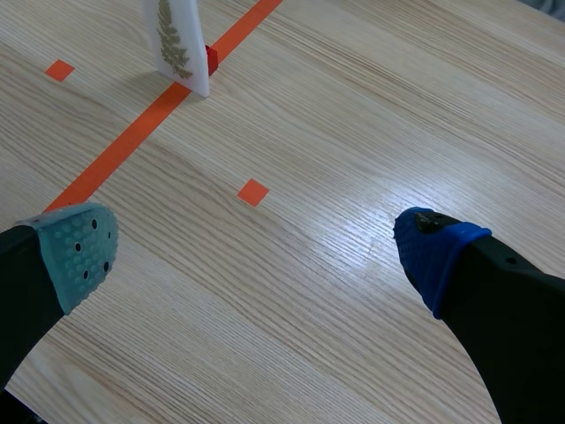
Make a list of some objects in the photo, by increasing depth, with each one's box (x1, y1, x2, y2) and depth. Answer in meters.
- white panel: [143, 0, 209, 97], 0.283 m
- red block: [206, 45, 219, 76], 0.326 m

